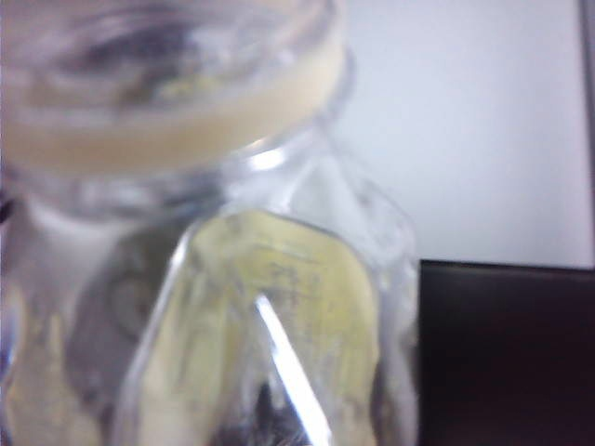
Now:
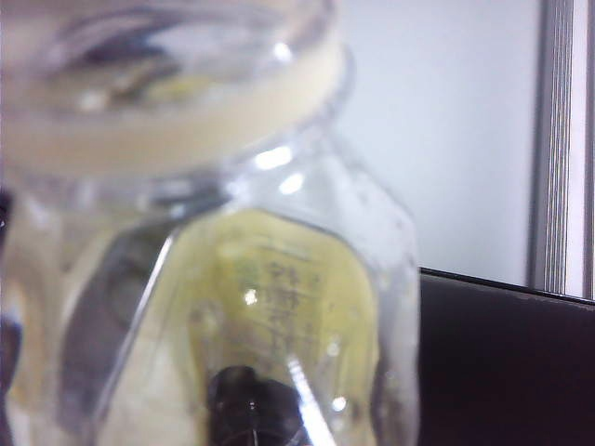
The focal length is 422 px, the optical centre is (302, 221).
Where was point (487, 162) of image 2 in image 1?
[538, 140]
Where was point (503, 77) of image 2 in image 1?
[544, 50]
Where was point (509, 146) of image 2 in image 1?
[560, 120]
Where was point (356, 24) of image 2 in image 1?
[383, 26]
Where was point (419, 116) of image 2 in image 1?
[459, 105]
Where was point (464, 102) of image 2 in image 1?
[505, 83]
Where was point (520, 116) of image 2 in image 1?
[567, 87]
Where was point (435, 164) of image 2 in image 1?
[482, 151]
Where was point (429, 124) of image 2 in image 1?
[470, 111]
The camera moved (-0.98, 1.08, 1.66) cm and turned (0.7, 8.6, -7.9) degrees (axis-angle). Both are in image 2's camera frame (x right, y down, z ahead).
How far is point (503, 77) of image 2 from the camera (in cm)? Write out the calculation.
Match in image 1: (544, 50)
Lens distortion: small
Without the rotation = (544, 50) rotated by (-0.7, -8.6, 7.9) degrees = (484, 96)
Disparity in x = 484 - 503 = -19 px
Pixels from centre = 484 - 302 = 182 px
Depth = (focal length * move right - pixels from centre * move ahead) / disparity = (422 * (-0.98) - 182 * 1.66) / (-19) = (-413.56 - 302.12) / (-19) = -715.68 / (-19) = 37.7 cm
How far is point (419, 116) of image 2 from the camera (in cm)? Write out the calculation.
Match in image 1: (459, 105)
Lens distortion: small
Without the rotation = (459, 105) rotated by (-0.7, -8.6, 7.9) degrees = (403, 133)
Disparity in y = 133 - 116 = 17 px
Pixels from centre = 133 - 221 = -88 px
Depth = (focal length * move down - pixels from centre * move ahead) / disparity = (422 * 1.08 - (-88) * 1.66) / 17 = (455.76 - (-146.08)) / 17 = 601.84 / 17 = 35.4 cm
